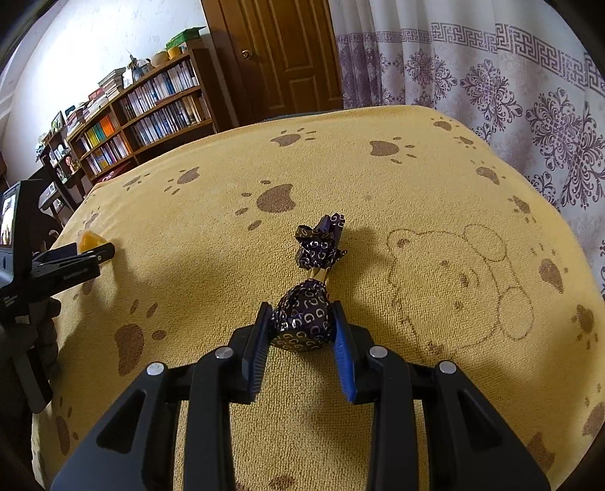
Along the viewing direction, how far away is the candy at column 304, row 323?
10.2 centimeters.
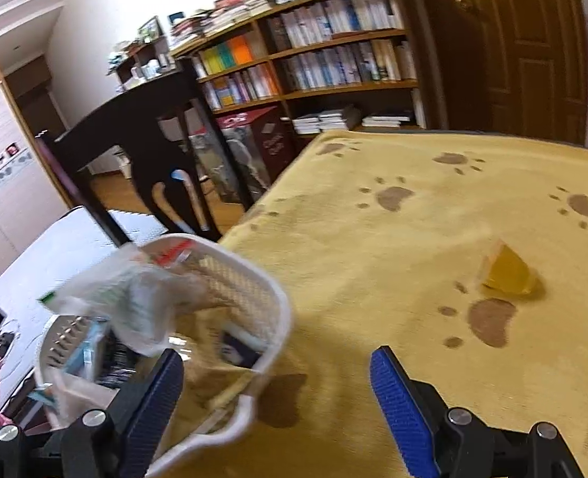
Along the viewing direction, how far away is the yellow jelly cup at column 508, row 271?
19.8 centimeters.
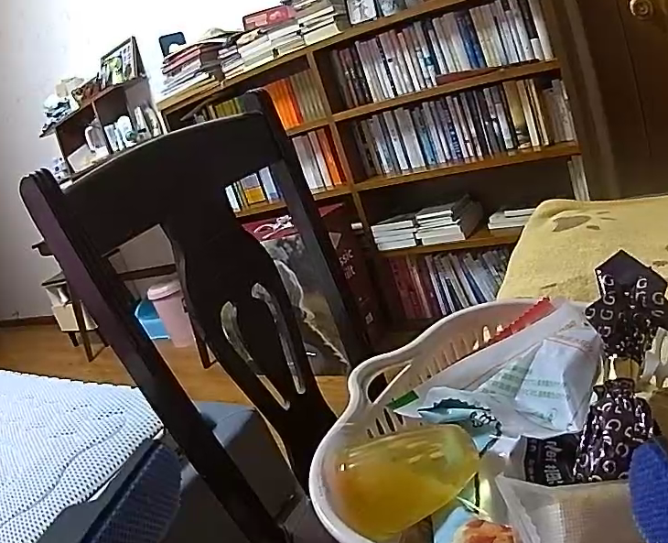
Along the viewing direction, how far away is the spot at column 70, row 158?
301.2 centimeters.
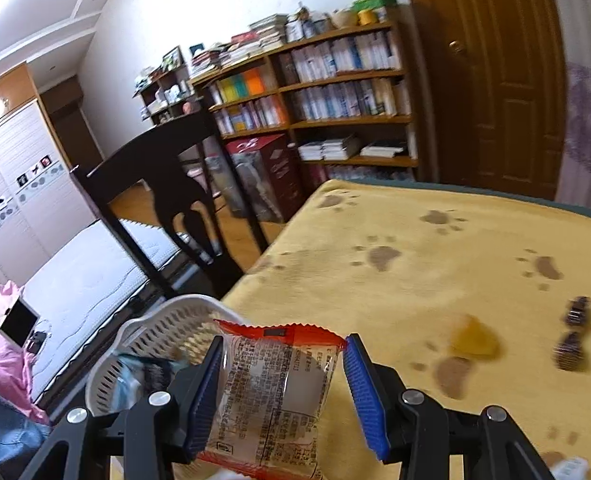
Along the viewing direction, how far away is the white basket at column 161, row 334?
25.6 centimeters.
